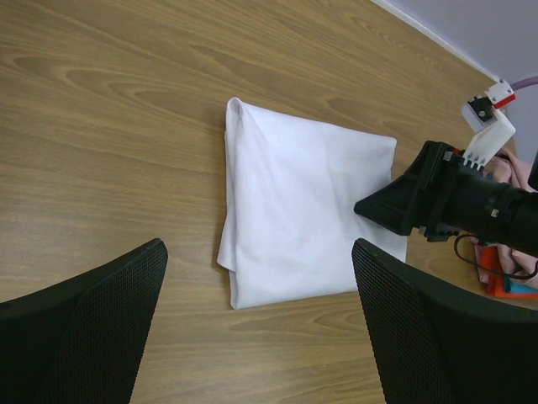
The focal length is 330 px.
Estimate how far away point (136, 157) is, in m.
0.296
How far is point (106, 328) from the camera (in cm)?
9.6
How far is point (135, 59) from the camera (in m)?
0.317
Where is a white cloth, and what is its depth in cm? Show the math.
Position in the image: (299, 172)
Edges: (309, 296), (319, 122)
Apparent size = √((319 − 309)² + (296 − 122)²) = 174 px
Real size ≈ 19.9 cm
Depth = focal length × real size / apparent size = 330 × 19.9 / 174 = 37.7 cm
